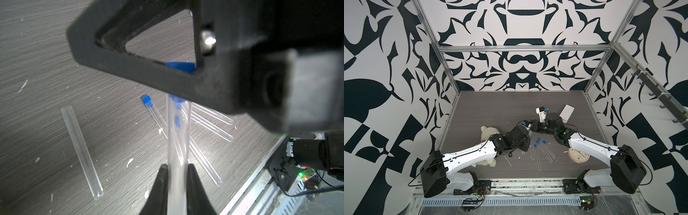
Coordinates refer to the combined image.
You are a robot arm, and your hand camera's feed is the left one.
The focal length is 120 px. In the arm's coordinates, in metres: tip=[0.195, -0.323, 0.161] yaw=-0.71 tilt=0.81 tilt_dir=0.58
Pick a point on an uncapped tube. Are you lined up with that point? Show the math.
Uncapped tube: pixel (82, 150)
Where the gripper would land if lowered straight down: (174, 172)
Error right in the image: about -0.116 m
Error up in the image: about 0.011 m
Image right, in the arm's axes = (cos(yaw), sin(yaw)) = (cos(-0.71), sin(-0.71)) = (0.758, -0.652)
Image up, in the arm's axes = (-sin(yaw), cos(yaw)) = (0.652, 0.758)
Move = error right * image right + error up * image up = -0.116 * (0.758, -0.652) + 0.011 * (0.652, 0.758) = (-0.081, 0.084) m
Target = tip + move = (0.195, -0.323) + (-0.081, 0.084) = (0.114, -0.239) m
Distance to move = sqrt((-0.081)^2 + 0.084^2) = 0.117 m
Lined up (within 0.02 m)? 0.117 >= 0.02, so no
